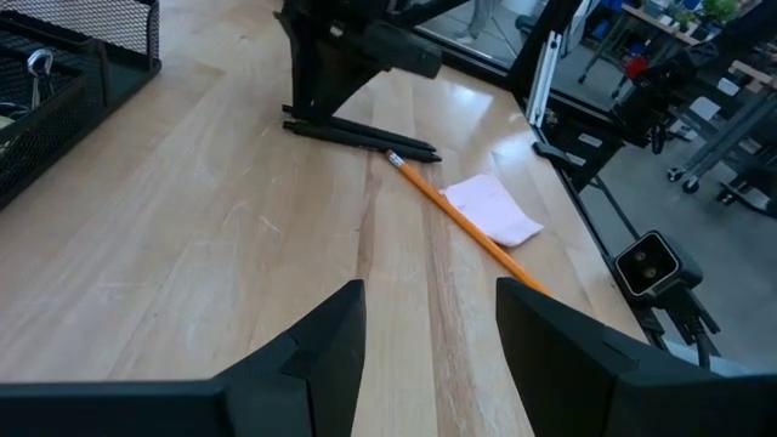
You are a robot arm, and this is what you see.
Operator: Sideways move to line up with the orange pencil @ (508, 262), please. Measure in centimeters.
Robot: 7 cm to the right
Operator: Estimate how far from the lens the orange pencil @ (508, 262) is. Measure in centimeters.
Robot: About 29 cm
